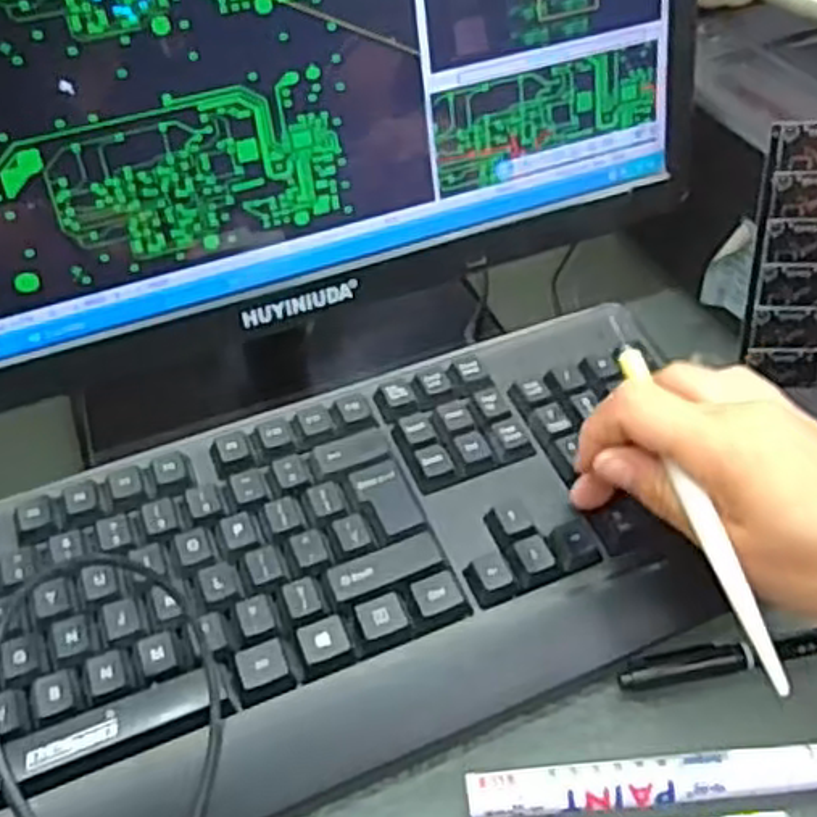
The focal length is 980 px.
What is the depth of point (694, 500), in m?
0.35
